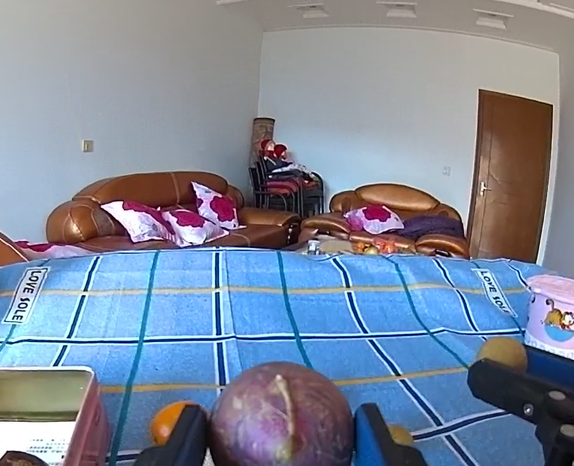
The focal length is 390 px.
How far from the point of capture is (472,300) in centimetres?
46.8

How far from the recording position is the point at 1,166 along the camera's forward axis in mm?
1904

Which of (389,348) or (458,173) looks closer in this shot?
(389,348)

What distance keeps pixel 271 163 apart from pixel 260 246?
145.2 centimetres

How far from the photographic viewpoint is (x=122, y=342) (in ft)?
1.109

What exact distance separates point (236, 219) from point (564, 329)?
3049 millimetres

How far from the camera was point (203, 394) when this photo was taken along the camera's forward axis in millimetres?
273

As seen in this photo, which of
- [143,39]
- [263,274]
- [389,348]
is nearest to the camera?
[389,348]

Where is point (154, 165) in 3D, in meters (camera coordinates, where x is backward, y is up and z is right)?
(-3.202, 0.622, -1.131)

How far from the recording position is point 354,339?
15.07 inches

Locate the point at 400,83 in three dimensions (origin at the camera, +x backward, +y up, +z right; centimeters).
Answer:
(-407.7, 176.3, 127.0)

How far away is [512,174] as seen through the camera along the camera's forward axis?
12.435ft

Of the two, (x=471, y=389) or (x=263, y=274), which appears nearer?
(x=471, y=389)

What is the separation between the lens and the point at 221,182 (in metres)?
3.617

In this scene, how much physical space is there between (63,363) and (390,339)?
328 mm

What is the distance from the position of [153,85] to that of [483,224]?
3.624 m

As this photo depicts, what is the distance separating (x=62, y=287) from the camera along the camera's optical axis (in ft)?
1.295

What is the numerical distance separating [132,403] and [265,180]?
3984 mm

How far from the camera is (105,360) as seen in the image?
1.010ft

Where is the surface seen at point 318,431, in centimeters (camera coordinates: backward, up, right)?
(-9.4, -5.3, 0.9)

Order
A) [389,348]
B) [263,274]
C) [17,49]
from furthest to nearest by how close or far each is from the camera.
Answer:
1. [17,49]
2. [263,274]
3. [389,348]

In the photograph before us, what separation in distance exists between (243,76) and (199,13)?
3.423ft

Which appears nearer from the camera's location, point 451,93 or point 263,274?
point 263,274
